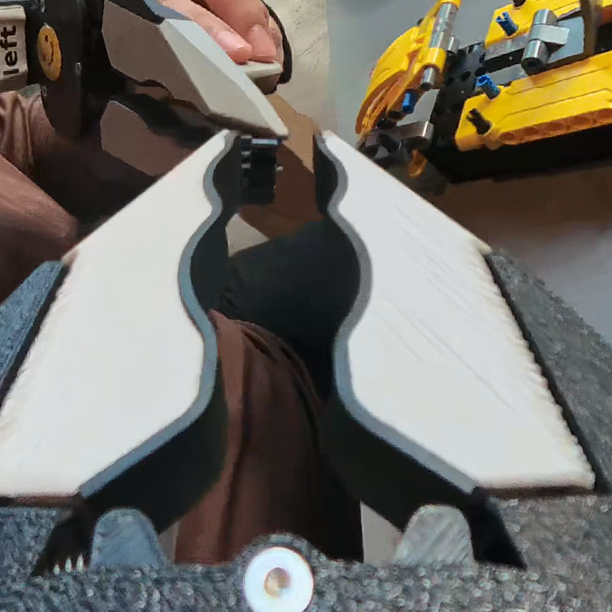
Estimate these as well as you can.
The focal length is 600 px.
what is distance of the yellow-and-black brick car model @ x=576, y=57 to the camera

It's 188 mm away.

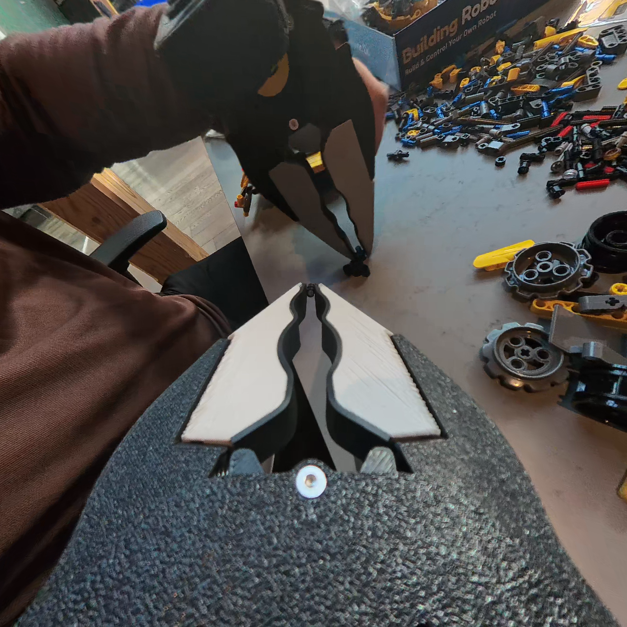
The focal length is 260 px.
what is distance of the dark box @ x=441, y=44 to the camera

It's 301 mm away.

